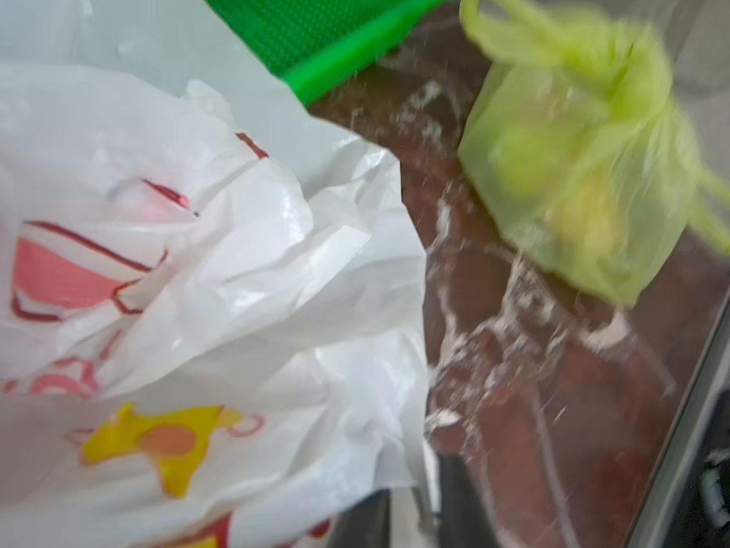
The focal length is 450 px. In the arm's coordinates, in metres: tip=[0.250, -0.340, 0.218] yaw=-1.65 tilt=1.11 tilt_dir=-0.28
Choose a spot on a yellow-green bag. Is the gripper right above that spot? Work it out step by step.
Yellow-green bag: pixel (586, 171)
Where the gripper would land: (414, 478)
Gap right in the image ≈ 0.196 m
Gap up in the image ≈ 0.227 m
Image right, in the arm's axes = (cos(yaw), sin(yaw)) = (cos(-1.65), sin(-1.65)) = (-0.079, -0.997)
Image up, in the arm's axes = (-sin(yaw), cos(yaw)) = (0.997, -0.079)
Move = gap right × image right + gap up × image up = 0.196 × (-0.079, -0.997) + 0.227 × (0.997, -0.079) = (0.211, -0.213) m
Goal = tip + move = (0.250, -0.340) + (0.211, -0.213) = (0.461, -0.553) m
Distance to move = √(0.211² + (-0.213)²) = 0.300 m
Lined up (within 0.02 m)? 0.300 ≥ 0.02, so no
